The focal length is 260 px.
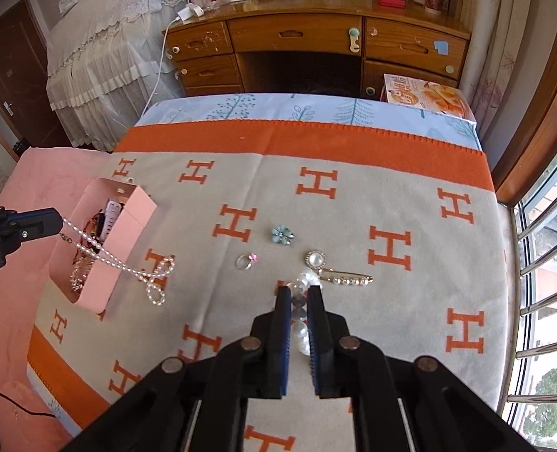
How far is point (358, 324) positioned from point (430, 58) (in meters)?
0.822

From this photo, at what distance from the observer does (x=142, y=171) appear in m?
0.377

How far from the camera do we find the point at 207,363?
75mm

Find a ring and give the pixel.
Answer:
[247, 262]

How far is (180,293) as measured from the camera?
260 mm

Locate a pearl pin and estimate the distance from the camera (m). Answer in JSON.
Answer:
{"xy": [349, 279], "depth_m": 0.235}

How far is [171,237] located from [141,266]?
0.055 m

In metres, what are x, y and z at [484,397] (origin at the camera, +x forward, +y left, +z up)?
(0.142, -0.196, -0.170)

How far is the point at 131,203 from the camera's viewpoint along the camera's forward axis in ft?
0.942

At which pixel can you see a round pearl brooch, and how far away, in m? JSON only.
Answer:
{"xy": [316, 259], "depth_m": 0.252}

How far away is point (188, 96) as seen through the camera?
112.2 cm

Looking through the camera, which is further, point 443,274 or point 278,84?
point 278,84

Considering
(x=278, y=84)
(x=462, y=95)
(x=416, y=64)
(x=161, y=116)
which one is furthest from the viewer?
(x=278, y=84)

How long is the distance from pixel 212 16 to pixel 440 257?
1.083 m

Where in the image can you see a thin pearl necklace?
(130, 267)

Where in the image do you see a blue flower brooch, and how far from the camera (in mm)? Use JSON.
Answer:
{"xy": [282, 234], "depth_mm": 264}

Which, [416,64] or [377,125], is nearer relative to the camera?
[377,125]

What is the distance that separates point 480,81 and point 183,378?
96.5cm

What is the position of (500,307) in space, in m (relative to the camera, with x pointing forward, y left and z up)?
(0.184, -0.234, -0.088)

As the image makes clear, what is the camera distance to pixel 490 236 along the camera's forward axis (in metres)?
0.224

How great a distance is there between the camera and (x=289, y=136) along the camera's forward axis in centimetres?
35.1

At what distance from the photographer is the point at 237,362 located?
7.0 centimetres
